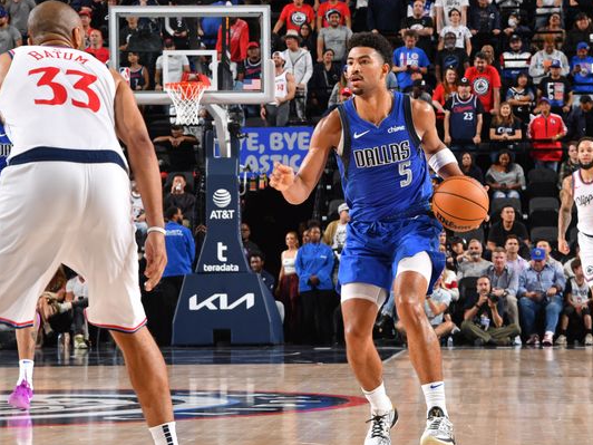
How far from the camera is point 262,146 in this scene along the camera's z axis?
1798 centimetres

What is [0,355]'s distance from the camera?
15.3 meters

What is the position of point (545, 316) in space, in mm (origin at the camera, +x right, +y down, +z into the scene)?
(3314, 1246, 16223)

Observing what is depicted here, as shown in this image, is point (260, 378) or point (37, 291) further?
point (260, 378)

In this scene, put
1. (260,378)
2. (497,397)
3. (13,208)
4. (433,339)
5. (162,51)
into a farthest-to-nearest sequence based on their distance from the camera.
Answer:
(162,51) > (260,378) > (497,397) > (433,339) > (13,208)

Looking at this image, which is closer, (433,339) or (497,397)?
(433,339)

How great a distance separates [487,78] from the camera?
18731 millimetres

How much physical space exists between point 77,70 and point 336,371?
23.7 ft

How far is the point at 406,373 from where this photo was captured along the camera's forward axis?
11.2 meters

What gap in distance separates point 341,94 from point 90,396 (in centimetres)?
1004

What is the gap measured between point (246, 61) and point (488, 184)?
4.03 metres

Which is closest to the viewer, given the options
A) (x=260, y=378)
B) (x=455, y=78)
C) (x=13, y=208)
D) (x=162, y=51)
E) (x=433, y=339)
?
(x=13, y=208)

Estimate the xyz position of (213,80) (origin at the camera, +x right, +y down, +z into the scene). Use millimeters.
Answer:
(-1058, -1804, 15547)

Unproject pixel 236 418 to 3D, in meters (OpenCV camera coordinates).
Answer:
(-0.37, 1.21, 7.56)

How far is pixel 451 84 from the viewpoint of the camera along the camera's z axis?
1867cm

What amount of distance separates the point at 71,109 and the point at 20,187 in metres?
0.36

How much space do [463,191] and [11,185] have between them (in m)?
2.96

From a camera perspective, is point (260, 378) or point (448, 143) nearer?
point (260, 378)

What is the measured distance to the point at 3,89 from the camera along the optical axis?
464 cm

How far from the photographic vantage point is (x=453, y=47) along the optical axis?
63.5 feet

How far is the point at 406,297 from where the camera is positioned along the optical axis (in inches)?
245

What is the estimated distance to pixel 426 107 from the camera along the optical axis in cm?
666

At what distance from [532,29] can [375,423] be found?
15815mm
